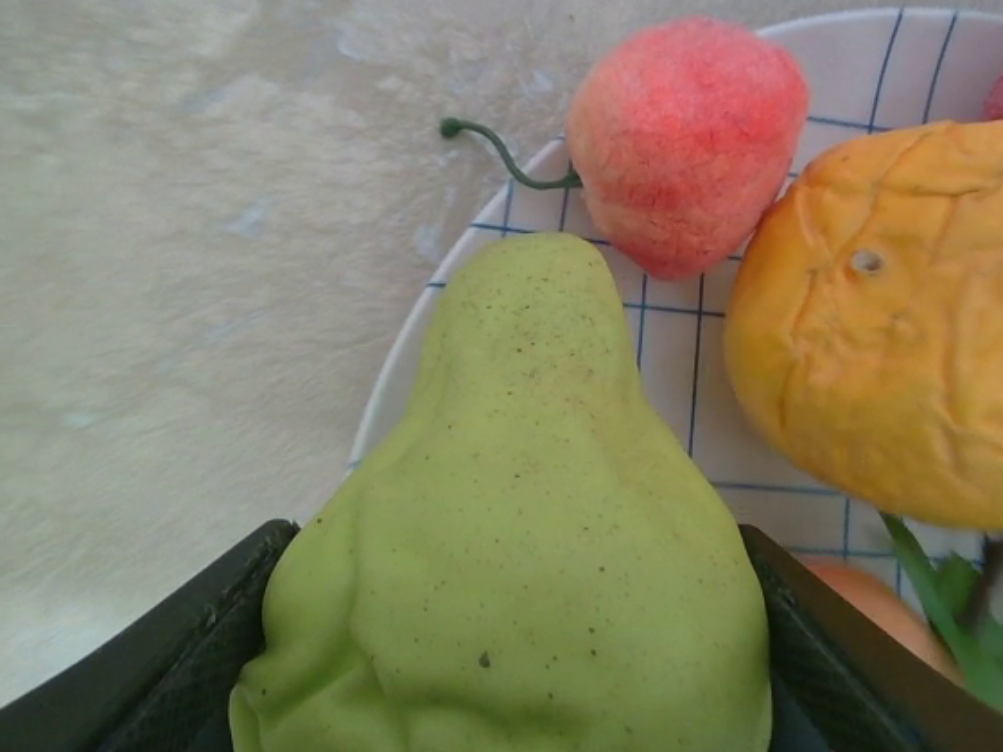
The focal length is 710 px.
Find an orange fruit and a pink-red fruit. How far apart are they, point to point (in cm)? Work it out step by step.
Orange fruit: at (910, 329), depth ≈ 9.6 cm
Pink-red fruit: at (686, 139), depth ≈ 10.9 cm
Difference across the image ≈ 4.0 cm
Depth difference = 10.9 − 9.6 = 1.3 cm
Distance = √(difference across the image² + depth difference²) = √(4.0² + 1.3²) = 4.2 cm
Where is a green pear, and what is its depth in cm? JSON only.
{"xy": [524, 508], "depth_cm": 7.6}
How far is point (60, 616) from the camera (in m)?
0.138
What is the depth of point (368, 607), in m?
0.073
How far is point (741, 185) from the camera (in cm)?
11.2
